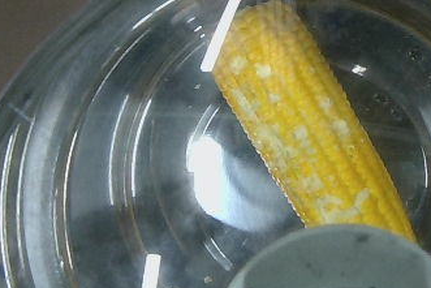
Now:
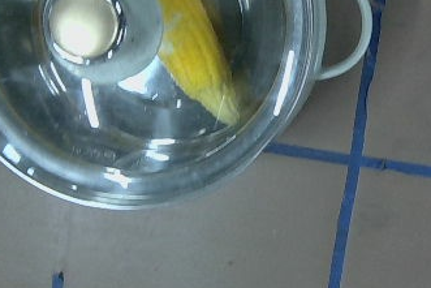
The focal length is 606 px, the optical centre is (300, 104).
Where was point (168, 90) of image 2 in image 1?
hidden
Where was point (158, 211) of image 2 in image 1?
out of view
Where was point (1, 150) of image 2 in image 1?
out of view
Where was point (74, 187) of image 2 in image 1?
out of view
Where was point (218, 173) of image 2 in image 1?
out of view
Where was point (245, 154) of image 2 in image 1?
out of view
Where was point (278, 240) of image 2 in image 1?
out of view
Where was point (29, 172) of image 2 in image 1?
out of view
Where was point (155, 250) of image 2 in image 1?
out of view
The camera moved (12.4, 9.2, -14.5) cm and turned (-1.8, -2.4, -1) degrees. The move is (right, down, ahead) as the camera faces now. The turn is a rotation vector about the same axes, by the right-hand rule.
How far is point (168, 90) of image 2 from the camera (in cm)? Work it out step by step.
Match in image 1: hidden, so can't triangulate
Estimated depth ≈ 47.4 cm
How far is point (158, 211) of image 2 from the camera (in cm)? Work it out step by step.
Match in image 1: out of view, so can't triangulate
Estimated depth ≈ 53.2 cm
